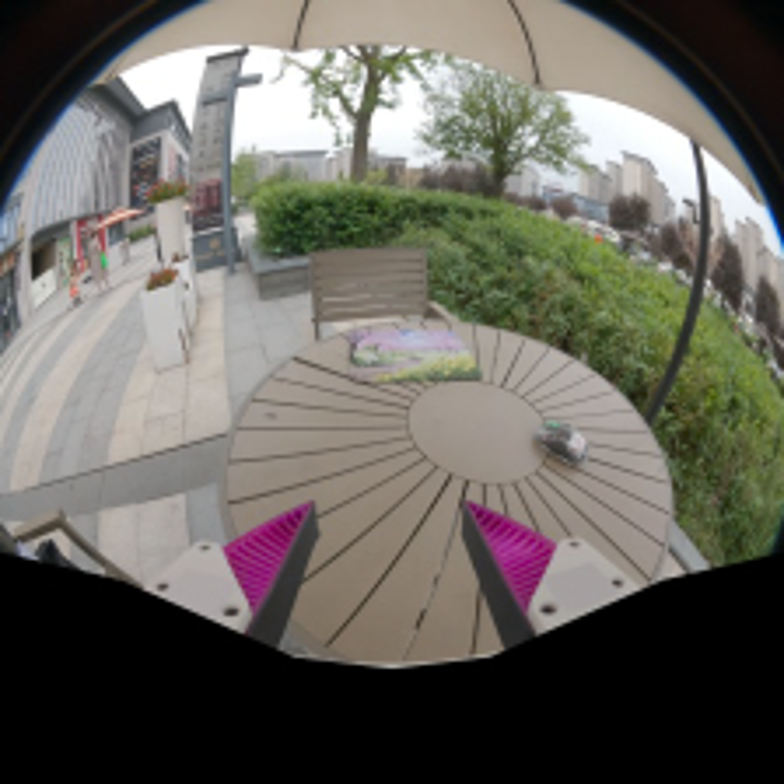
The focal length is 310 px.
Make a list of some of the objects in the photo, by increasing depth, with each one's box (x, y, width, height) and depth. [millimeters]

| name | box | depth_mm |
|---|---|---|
| small crumpled plastic package | [536, 420, 52, 46] | 437 |
| colorful landscape puzzle | [346, 329, 134, 56] | 679 |
| brown wooden chair | [312, 248, 140, 92] | 1195 |
| white planter | [140, 280, 49, 91] | 1810 |
| white planter | [172, 259, 28, 73] | 2343 |
| white planter | [154, 196, 32, 70] | 3244 |
| tree | [231, 150, 28, 53] | 3648 |
| tree | [550, 196, 28, 24] | 5014 |

